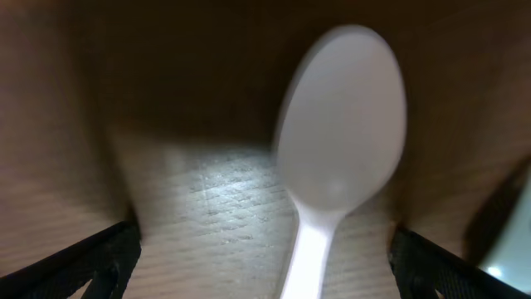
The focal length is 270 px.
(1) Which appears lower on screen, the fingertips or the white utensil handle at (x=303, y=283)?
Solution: In the 2D image, the white utensil handle at (x=303, y=283) appears lower than the fingertips.
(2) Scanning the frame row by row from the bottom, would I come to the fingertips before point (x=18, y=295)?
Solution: No.
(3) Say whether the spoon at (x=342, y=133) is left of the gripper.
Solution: No.
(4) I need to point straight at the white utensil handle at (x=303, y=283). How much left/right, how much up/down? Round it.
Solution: Move the gripper 0.02 m to the right and 0.02 m down.
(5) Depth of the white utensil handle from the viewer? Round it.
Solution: 0.11 m or so.
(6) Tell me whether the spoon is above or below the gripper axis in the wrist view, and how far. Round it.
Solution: 0.04 m up.
